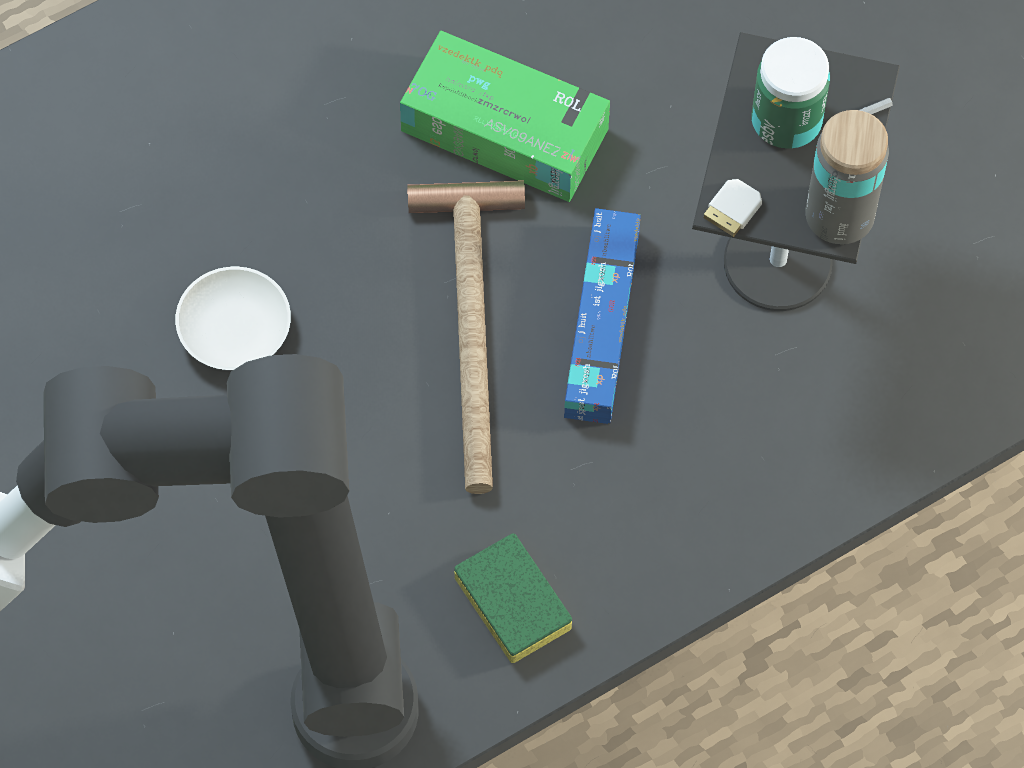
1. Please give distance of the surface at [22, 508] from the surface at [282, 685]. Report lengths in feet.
1.6 ft
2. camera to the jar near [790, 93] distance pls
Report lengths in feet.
9.9 ft
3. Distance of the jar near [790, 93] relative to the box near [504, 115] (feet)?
1.3 ft
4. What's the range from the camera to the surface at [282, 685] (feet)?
10.3 ft
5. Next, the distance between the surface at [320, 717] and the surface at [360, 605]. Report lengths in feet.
0.6 ft
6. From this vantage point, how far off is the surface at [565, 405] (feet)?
10.6 ft
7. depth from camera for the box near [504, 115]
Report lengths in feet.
10.9 ft
